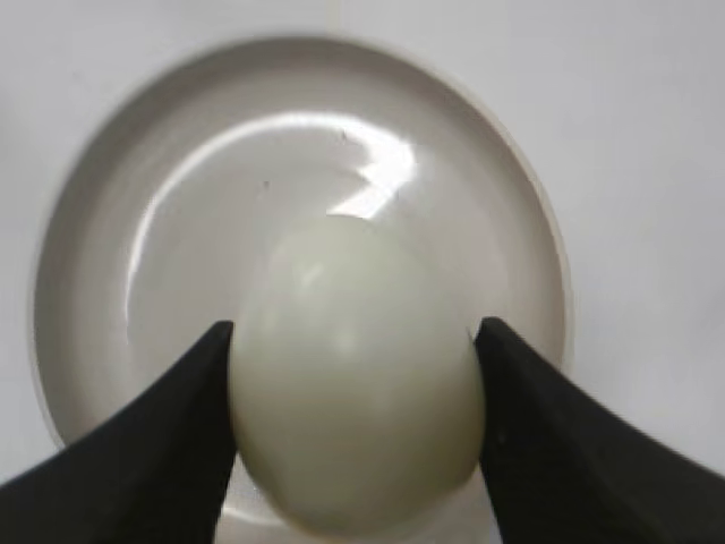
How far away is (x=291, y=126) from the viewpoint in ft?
0.769

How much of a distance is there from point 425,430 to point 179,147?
18.5cm

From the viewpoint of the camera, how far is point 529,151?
228 mm

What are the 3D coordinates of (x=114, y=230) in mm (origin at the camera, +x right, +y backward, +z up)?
(-107, -240, 9)

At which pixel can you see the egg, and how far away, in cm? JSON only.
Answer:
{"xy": [357, 375], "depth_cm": 9.3}

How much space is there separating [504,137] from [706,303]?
101 mm

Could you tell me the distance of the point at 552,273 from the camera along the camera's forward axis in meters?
0.222

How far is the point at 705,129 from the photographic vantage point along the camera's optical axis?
22.2 cm

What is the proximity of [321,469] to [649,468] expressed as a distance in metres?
0.050

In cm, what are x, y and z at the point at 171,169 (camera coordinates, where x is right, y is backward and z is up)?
(-8.3, -24.0, 3.5)

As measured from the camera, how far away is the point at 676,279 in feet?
0.720

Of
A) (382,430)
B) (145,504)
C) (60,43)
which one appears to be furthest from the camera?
(60,43)

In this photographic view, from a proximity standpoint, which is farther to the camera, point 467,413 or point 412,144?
point 412,144

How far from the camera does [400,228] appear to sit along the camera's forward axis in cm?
22.7

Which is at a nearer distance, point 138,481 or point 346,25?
point 138,481

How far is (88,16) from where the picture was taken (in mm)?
259

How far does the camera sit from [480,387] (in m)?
0.107

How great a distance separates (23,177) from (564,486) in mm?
268
